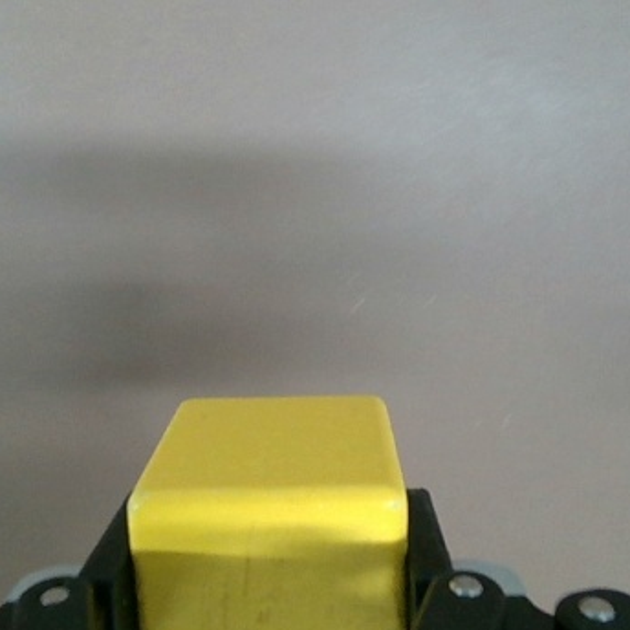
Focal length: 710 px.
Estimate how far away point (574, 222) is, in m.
0.366
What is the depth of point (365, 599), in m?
0.128
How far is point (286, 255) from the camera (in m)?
0.373
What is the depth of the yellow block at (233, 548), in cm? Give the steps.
Real span ≈ 5.0 cm
Edges: (132, 548), (403, 548)
Apparent span = 403 − 132 = 271 px
Distance = focal length × real span / apparent span = 710 × 5.0 / 271 = 13.1 cm
